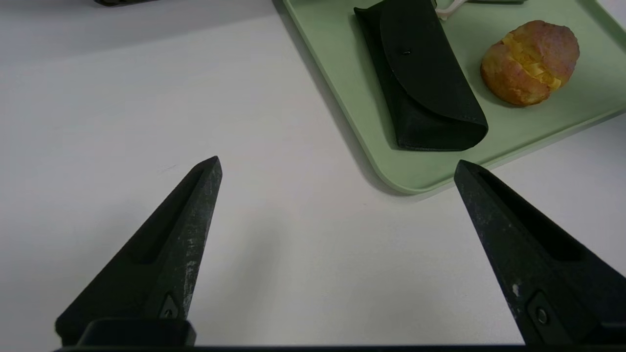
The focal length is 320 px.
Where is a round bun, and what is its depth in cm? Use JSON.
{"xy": [530, 62], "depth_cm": 27.7}
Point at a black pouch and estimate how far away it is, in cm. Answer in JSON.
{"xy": [425, 88], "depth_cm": 25.8}
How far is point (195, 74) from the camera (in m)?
0.273
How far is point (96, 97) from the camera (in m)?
0.250
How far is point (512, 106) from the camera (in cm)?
31.1
